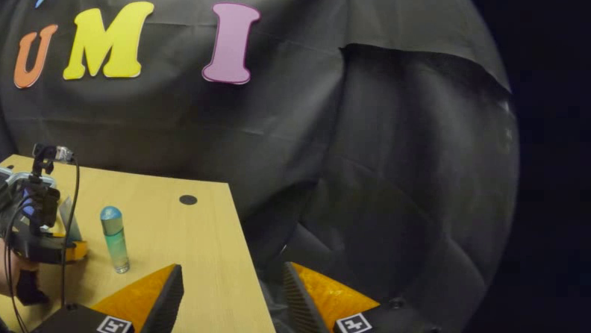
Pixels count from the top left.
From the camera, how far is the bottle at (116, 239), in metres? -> 0.309 metres
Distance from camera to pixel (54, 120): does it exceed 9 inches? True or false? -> true
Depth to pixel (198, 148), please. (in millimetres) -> 825 millimetres
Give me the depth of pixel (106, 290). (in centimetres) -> 28.1 centimetres
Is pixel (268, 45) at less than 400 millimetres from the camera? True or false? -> false
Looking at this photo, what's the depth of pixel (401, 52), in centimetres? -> 76.8 centimetres
